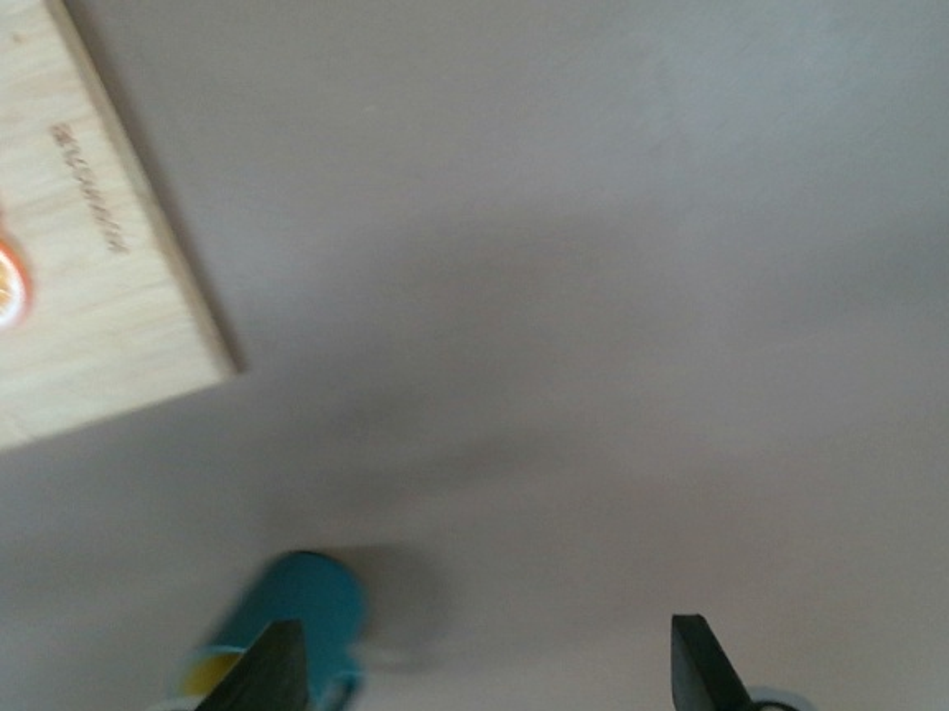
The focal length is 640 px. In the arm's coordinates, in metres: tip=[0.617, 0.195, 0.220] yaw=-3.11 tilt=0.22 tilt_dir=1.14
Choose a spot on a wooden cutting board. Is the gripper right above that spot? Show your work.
Wooden cutting board: pixel (116, 336)
Where the gripper would land: (545, 386)
Gap right in the picture: about -0.249 m
Gap up in the picture: about 0.031 m
Picture right, in the arm's axes = (cos(yaw), sin(yaw)) = (cos(-3.11), sin(-3.11)) = (-1.000, -0.032)
Picture up, in the arm's axes = (-sin(yaw), cos(yaw)) = (0.032, -1.000)
Move = gap right * picture right + gap up * picture up = -0.249 * (-1.000, -0.032) + 0.031 * (0.032, -1.000) = (0.250, -0.023) m
Goal = tip + move = (0.617, 0.195) + (0.250, -0.023) = (0.867, 0.172) m
Distance to move = sqrt(0.250^2 + (-0.023)^2) = 0.251 m
Lined up (within 0.02 m)? 0.251 >= 0.02, so no
